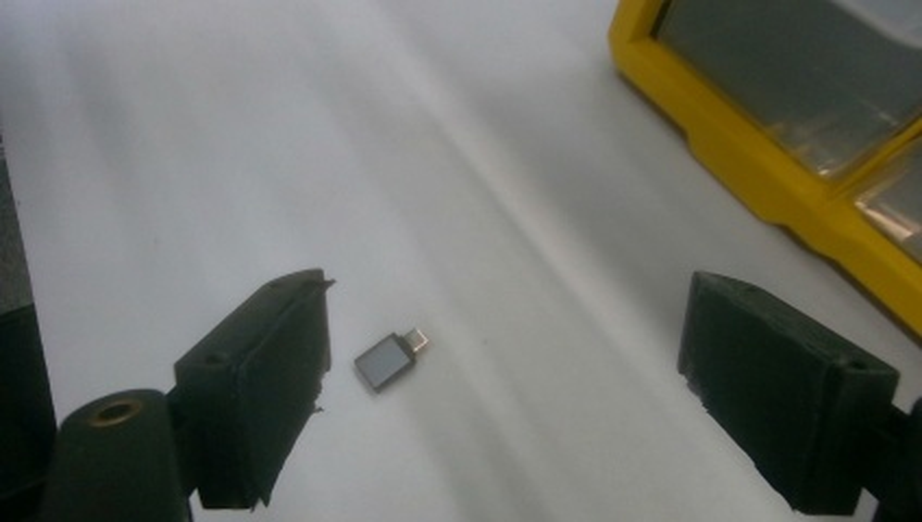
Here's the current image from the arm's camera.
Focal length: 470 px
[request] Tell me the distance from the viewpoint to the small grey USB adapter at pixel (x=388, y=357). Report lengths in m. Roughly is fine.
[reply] 0.17 m.
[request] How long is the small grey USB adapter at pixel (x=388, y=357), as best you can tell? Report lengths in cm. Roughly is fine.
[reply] 3 cm.
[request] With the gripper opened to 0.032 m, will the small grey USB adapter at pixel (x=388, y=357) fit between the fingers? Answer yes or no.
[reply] Yes.
